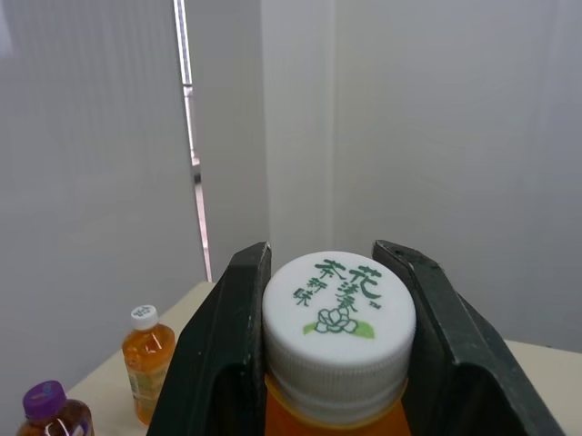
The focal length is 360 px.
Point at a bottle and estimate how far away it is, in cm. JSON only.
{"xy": [340, 315], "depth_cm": 6.8}
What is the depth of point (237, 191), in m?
0.814
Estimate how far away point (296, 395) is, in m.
0.066
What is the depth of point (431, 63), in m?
0.753
